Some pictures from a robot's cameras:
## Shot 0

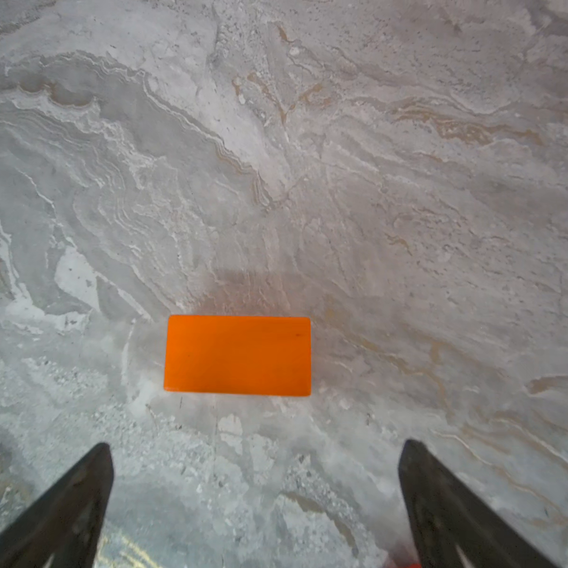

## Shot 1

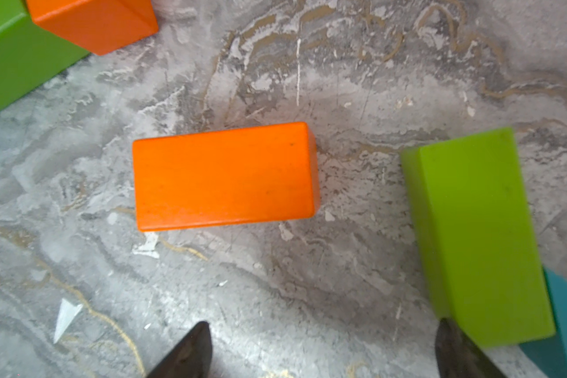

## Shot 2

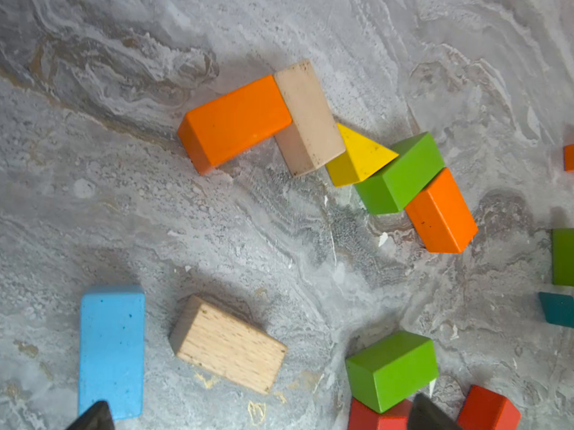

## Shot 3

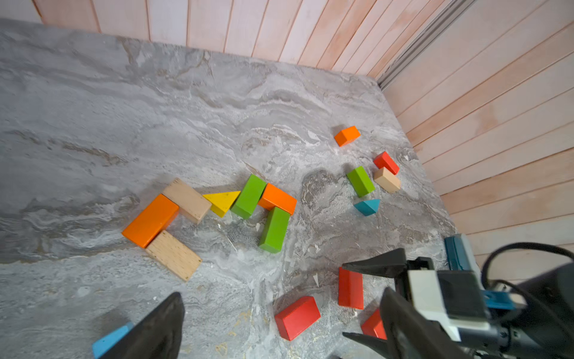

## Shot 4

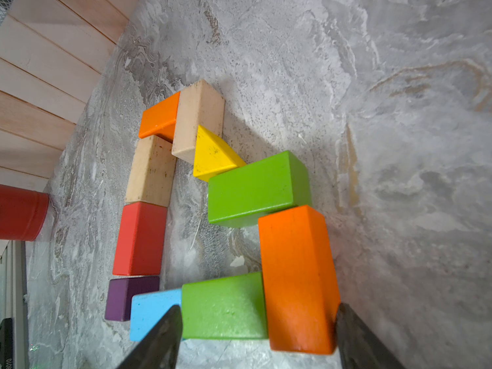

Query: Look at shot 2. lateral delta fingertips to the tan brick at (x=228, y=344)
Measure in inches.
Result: For the tan brick at (x=228, y=344): 0.7 inches to the left.
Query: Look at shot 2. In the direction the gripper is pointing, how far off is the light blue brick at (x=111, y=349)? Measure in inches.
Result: 1.8 inches more.
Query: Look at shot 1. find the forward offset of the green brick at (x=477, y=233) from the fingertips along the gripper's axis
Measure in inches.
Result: Estimated 0.4 inches.
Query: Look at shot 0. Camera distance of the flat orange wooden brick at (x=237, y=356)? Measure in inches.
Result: Roughly 5.1 inches.
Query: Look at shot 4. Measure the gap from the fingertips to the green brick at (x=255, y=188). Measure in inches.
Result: 2.4 inches in a straight line.
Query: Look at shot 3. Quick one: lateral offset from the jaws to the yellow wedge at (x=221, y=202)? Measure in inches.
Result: 3.4 inches to the left.
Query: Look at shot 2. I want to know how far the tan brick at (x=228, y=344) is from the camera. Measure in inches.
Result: Its depth is about 6.6 inches.
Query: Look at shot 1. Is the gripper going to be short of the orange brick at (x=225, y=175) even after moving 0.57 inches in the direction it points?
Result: Yes
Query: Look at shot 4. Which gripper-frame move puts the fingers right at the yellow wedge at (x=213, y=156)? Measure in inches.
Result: About 1.3 inches to the left, 1.6 inches up and 3.3 inches forward.
